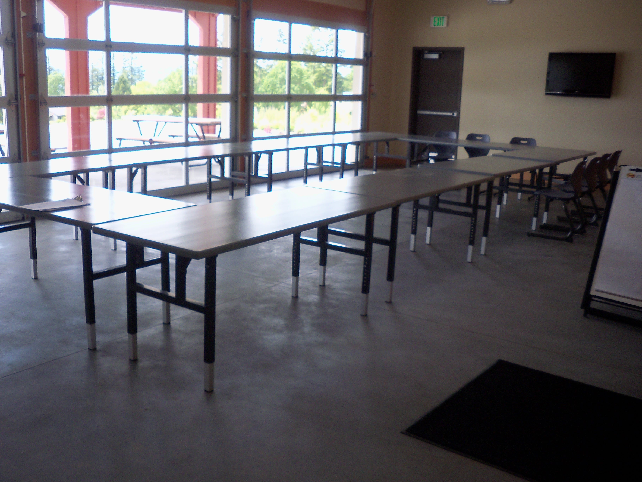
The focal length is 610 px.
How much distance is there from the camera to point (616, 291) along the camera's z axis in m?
3.85

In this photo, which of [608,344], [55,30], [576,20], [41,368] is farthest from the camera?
[576,20]

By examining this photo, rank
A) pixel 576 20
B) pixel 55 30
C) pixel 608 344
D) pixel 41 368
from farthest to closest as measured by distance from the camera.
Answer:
pixel 576 20 > pixel 55 30 > pixel 608 344 > pixel 41 368

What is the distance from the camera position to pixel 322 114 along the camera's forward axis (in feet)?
32.2

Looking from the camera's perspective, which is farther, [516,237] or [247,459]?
[516,237]

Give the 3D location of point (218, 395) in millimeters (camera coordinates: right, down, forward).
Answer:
(-461, 696, 2756)

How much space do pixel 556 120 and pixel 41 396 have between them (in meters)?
8.67

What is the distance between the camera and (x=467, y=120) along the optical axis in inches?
405

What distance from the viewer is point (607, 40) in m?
8.82

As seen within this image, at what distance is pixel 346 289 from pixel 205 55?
4.55 m

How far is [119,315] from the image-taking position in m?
3.67

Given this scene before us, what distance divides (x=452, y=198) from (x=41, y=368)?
20.5 feet

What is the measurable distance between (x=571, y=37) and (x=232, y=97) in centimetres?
513

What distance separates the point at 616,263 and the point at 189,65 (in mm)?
5433

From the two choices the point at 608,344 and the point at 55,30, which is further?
the point at 55,30

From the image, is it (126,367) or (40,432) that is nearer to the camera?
(40,432)

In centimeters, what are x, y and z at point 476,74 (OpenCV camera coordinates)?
(255, -273, 1005)

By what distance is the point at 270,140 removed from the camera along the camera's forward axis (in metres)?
7.55

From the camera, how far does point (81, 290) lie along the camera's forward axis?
4.04 meters

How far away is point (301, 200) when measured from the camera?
362 centimetres

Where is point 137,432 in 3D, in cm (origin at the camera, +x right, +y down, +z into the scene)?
(-73, 76, 244)

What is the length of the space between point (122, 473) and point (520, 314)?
2670 mm

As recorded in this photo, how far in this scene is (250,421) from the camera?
2561 millimetres
